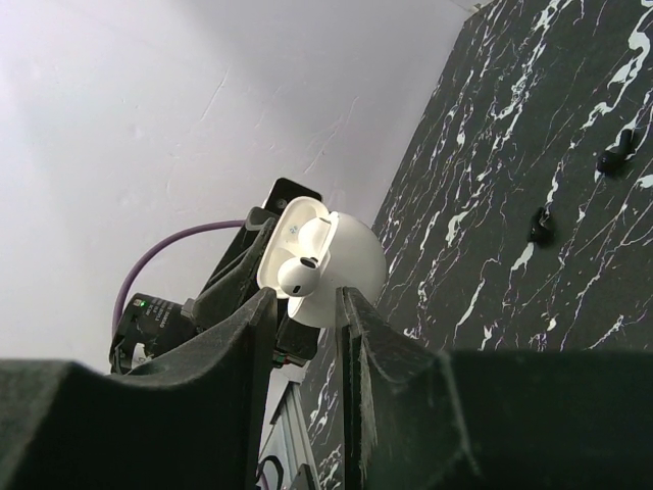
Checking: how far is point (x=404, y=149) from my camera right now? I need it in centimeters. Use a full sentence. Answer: Point (x=404, y=149) sits 71.7cm from the camera.
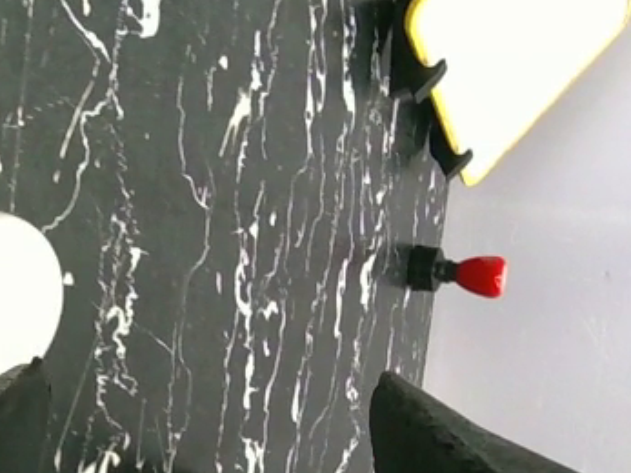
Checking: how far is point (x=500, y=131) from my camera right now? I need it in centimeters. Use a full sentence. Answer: Point (x=500, y=131) sits 67.1cm from the camera.
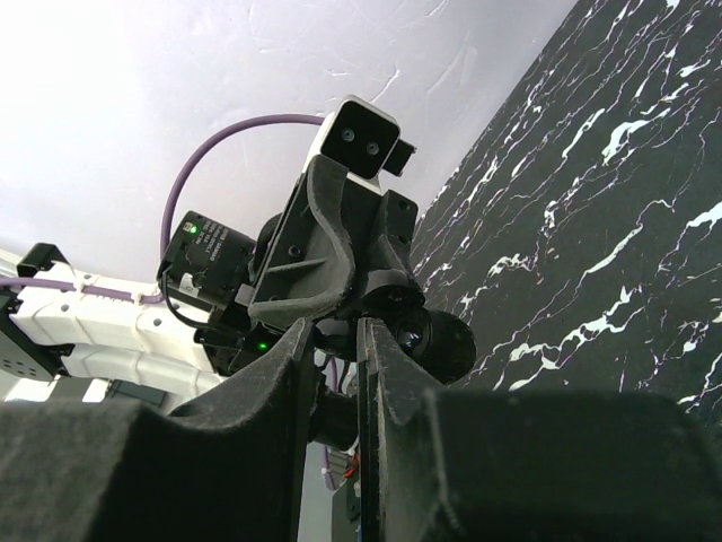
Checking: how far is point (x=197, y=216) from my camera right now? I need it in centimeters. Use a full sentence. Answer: Point (x=197, y=216) sits 30.7cm from the camera.
